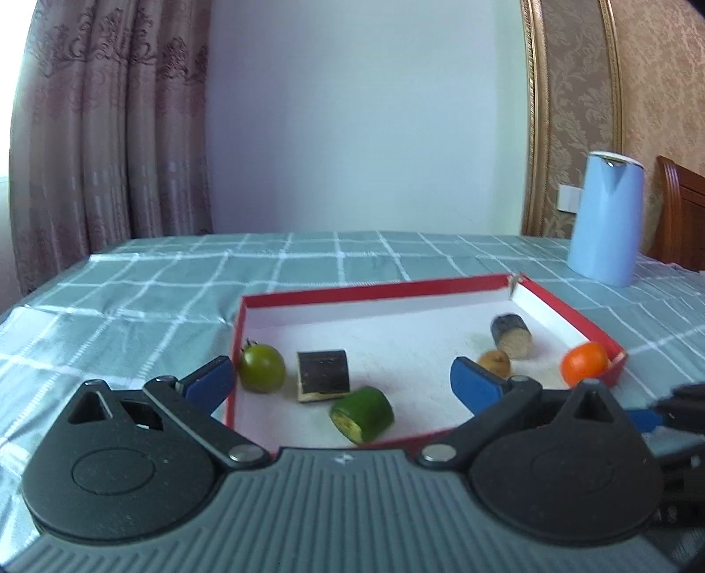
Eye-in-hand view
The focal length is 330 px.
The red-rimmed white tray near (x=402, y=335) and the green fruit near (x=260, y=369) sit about 14.3 cm from each other.
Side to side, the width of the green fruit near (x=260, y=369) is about 3.4 cm.
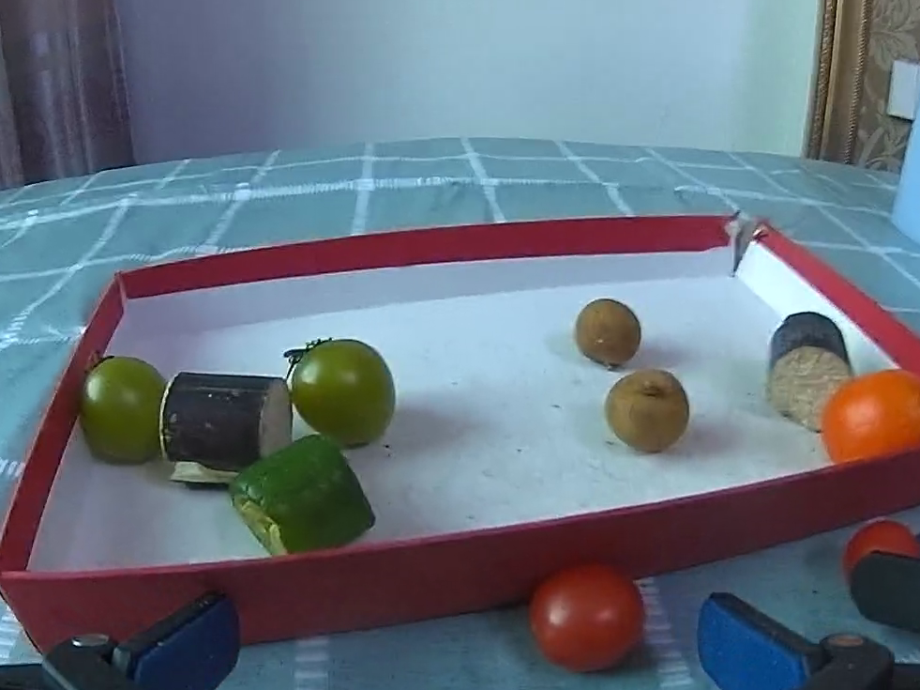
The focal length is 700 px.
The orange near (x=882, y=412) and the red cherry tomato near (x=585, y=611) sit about 12.4 cm from each other.
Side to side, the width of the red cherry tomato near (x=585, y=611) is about 2.7 cm.
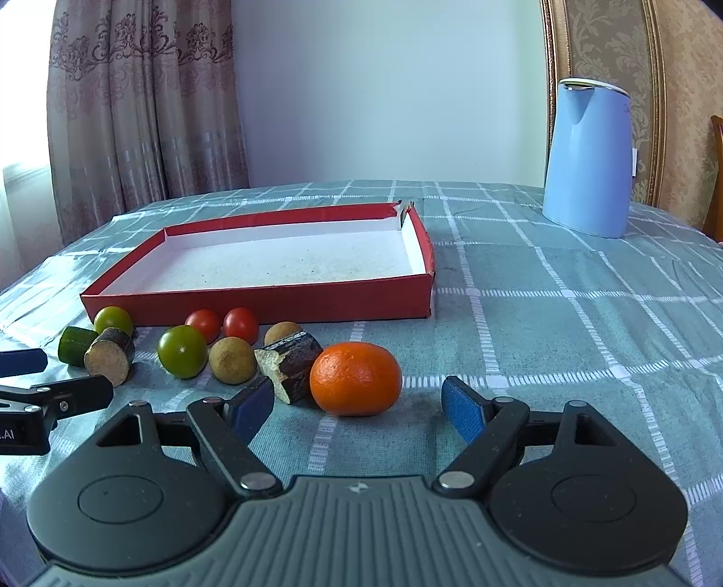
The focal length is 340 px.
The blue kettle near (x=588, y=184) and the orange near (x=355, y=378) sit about 45.0 cm from each other.
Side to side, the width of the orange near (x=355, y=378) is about 4.2 cm.
